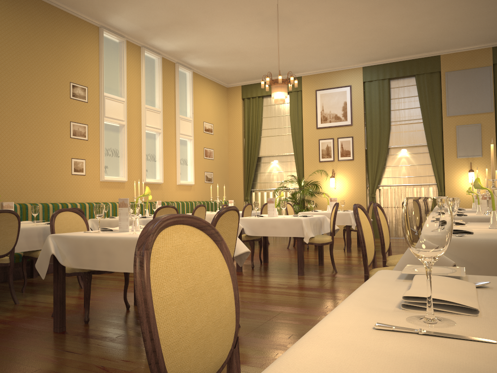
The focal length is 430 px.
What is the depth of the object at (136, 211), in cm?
361.5
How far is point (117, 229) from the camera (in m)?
3.720
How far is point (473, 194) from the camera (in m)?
5.784
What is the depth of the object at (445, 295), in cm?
96.8
